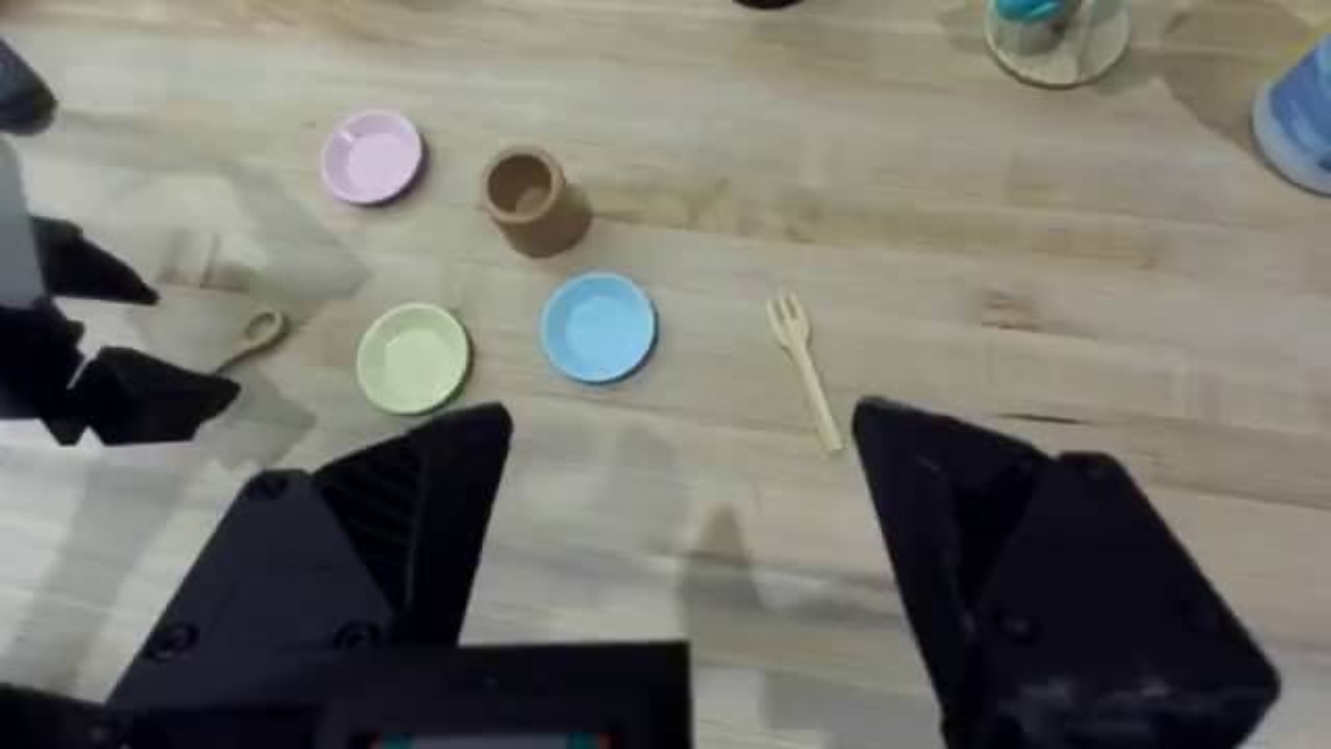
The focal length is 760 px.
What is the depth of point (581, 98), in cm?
58.5
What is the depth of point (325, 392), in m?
0.541
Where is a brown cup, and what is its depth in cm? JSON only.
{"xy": [537, 207], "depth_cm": 49.8}
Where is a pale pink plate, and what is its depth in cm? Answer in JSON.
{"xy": [371, 159], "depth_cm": 58.4}
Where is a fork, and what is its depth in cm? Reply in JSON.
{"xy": [787, 319], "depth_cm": 51.8}
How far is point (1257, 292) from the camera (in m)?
0.495
